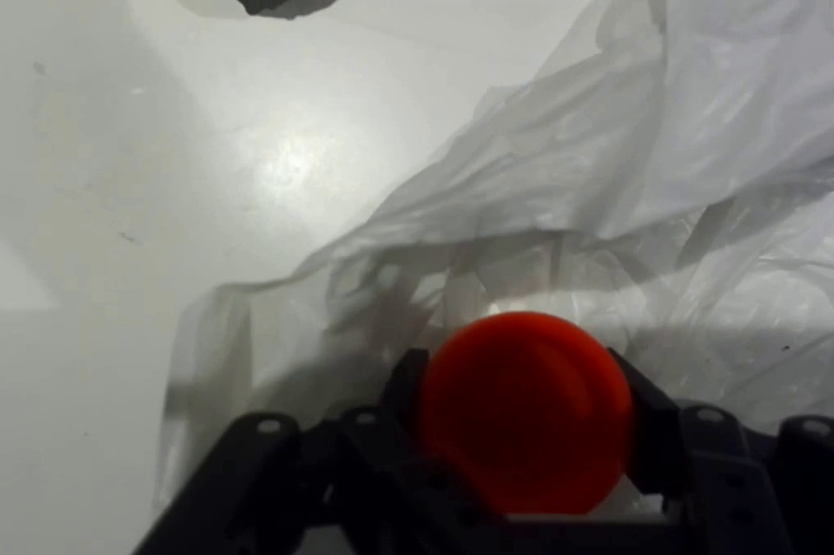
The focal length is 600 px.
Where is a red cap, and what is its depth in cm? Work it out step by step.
Location: (524, 418)
Endpoints: (418, 411), (632, 414)
Apparent size = √((632 − 418)² + (414 − 411)²) = 214 px
Real size ≈ 5.0 cm
Depth = focal length × real size ÷ apparent size = 600 × 5.0 ÷ 214 = 14.0 cm
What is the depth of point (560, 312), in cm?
18.7
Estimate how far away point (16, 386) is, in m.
0.207
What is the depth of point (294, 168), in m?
0.195
